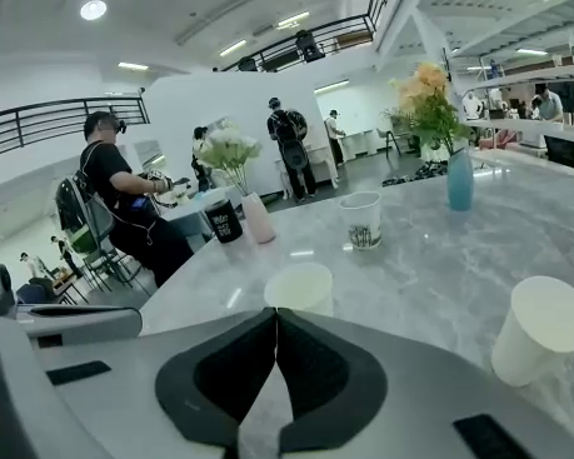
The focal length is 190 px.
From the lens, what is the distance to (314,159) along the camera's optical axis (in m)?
3.167

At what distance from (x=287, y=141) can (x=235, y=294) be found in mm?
2818

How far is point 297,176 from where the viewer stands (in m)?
3.052

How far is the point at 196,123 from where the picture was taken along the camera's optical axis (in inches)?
128.24

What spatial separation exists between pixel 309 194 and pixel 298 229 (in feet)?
9.360

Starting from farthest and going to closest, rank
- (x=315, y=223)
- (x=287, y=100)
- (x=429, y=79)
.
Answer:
1. (x=287, y=100)
2. (x=315, y=223)
3. (x=429, y=79)

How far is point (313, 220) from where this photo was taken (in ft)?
1.666

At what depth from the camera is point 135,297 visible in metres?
1.887

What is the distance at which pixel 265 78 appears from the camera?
9.611 feet

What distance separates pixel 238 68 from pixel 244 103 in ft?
7.243

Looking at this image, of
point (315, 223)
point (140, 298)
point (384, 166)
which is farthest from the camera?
point (384, 166)

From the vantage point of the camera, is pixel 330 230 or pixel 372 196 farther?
pixel 330 230

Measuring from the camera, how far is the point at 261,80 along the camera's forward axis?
294.4 cm

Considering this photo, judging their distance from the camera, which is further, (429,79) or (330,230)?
(330,230)

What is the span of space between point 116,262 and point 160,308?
285.5 cm

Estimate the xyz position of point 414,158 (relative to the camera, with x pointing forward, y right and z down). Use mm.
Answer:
(3529, 2786, -1507)

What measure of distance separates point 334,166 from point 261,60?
3679 mm

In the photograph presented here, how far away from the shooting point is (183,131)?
335.3 centimetres

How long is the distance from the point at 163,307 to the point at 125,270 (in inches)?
121.07

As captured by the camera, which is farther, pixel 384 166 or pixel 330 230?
pixel 384 166

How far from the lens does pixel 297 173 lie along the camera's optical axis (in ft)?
9.929

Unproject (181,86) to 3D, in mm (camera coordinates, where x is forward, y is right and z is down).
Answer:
(2980, -2163, -2953)

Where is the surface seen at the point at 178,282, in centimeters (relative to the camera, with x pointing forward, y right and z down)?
(42.0, -26.7, 13.3)
